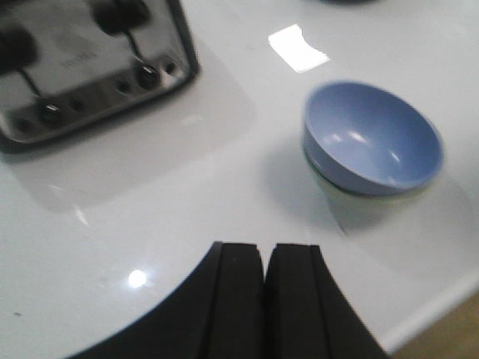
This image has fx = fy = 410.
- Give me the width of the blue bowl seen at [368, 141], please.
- 13.3 centimeters
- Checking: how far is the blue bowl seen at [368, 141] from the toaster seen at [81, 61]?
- 31.9 centimeters
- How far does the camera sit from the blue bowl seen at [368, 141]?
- 43.9 centimeters
